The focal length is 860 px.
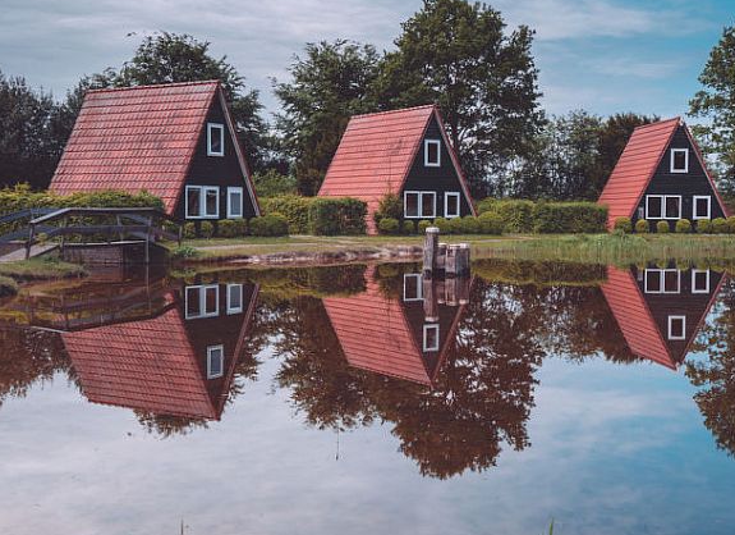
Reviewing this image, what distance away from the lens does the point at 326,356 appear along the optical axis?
12.3m

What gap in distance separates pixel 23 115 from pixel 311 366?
41863mm

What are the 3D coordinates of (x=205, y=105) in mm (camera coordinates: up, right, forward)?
(7199, -7225, 38414)

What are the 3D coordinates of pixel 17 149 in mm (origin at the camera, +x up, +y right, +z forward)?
(6556, -19399, 48081)

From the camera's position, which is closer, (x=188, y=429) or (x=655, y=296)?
(x=188, y=429)

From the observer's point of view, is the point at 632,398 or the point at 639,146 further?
the point at 639,146

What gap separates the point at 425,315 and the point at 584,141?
51.0 m

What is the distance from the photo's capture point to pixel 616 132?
5995cm

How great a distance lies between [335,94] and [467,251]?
3699cm

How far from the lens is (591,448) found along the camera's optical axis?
26.8 feet

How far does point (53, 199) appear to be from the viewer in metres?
28.7

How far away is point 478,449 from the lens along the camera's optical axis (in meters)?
7.95

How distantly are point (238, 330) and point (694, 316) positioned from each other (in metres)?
8.59

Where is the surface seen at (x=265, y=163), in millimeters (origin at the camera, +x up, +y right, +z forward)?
(7363, -7223, 61018)

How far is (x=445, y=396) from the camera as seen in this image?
9846 mm

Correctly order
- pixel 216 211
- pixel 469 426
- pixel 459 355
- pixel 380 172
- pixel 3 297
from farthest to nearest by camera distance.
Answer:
pixel 380 172 → pixel 216 211 → pixel 3 297 → pixel 459 355 → pixel 469 426

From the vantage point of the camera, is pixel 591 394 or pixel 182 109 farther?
pixel 182 109

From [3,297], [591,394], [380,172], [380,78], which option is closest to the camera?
[591,394]

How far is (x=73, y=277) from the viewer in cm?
2262

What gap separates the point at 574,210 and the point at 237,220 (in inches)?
767

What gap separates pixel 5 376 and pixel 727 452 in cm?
835

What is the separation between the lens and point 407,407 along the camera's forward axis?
9380 millimetres

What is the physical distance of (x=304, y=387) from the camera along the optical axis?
10487 mm
